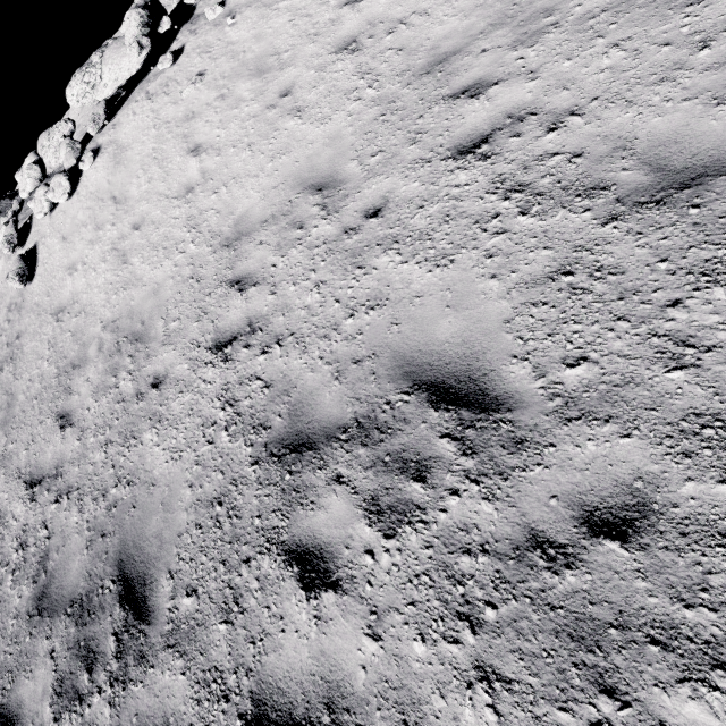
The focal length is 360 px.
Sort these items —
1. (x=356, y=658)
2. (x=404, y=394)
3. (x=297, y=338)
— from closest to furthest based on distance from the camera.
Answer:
1. (x=356, y=658)
2. (x=404, y=394)
3. (x=297, y=338)

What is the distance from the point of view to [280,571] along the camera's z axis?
10.6ft

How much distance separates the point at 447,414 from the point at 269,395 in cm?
226

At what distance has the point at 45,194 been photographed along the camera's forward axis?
9.62 m

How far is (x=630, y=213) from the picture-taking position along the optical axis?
304 centimetres

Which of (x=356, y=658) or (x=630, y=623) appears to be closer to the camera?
(x=630, y=623)

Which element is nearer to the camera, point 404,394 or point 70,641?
point 404,394

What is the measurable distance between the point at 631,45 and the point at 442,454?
4595mm

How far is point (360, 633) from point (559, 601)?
4.61 feet

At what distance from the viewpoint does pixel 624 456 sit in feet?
7.66

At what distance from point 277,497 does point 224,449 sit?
44.7 inches

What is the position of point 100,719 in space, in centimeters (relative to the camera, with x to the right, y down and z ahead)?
(-250, 340, 346)

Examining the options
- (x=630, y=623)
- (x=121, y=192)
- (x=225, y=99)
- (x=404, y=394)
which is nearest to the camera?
(x=630, y=623)

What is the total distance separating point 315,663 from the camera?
2715mm

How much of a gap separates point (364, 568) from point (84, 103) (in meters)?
14.1

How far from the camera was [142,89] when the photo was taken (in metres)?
9.90

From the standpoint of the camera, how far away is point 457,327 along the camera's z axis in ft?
11.3

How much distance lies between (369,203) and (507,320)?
2712mm

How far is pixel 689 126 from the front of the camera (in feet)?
10.2

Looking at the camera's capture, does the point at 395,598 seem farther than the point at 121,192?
No

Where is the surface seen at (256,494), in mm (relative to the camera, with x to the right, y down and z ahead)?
(-1102, 1361, 3771)

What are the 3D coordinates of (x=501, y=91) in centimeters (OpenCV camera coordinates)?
(170, -332, 443)

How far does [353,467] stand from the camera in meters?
3.34
